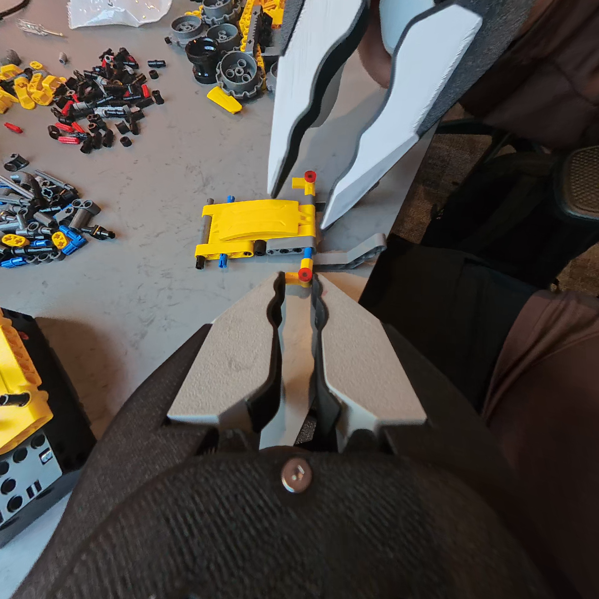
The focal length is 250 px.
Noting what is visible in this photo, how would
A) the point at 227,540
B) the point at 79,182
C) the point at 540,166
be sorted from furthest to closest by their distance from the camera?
the point at 540,166, the point at 79,182, the point at 227,540

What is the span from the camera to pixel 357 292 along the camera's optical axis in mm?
158

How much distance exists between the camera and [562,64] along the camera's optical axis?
16.2 cm

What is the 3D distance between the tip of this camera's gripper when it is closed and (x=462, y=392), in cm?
18.5

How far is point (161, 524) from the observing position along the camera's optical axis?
1.71 inches

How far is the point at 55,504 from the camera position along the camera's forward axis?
0.125 meters

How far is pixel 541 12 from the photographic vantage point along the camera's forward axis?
0.447ft

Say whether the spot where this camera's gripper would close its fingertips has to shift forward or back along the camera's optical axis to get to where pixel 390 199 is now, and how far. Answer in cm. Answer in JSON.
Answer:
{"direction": "forward", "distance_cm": 2.9}

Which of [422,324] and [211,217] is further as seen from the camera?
[422,324]

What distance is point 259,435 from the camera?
5.04 inches

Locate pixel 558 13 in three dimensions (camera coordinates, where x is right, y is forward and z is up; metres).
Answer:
(0.146, 0.141, 0.161)

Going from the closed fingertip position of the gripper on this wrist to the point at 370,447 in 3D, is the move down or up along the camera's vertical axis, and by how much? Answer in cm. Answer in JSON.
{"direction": "down", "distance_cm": 4.9}

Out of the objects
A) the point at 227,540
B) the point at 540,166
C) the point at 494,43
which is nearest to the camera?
the point at 227,540

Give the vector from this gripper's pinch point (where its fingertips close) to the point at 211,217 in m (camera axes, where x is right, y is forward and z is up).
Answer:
(-0.059, 0.017, 0.040)

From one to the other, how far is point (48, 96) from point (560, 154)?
0.459 metres

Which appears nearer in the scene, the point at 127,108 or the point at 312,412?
the point at 312,412

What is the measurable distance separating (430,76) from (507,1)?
29 mm

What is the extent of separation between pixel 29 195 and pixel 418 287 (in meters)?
0.339

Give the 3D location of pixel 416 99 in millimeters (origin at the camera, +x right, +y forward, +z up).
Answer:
(52, 111, 88)

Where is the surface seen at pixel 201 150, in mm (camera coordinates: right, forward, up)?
(-80, 206, 122)

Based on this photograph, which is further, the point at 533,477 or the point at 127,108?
the point at 127,108

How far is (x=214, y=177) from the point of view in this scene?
0.195m

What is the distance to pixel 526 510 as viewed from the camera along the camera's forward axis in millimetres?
153

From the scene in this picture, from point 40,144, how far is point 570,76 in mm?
404

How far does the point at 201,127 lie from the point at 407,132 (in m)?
0.180

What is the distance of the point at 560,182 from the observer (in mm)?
193

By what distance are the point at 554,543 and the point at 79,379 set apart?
0.918 ft
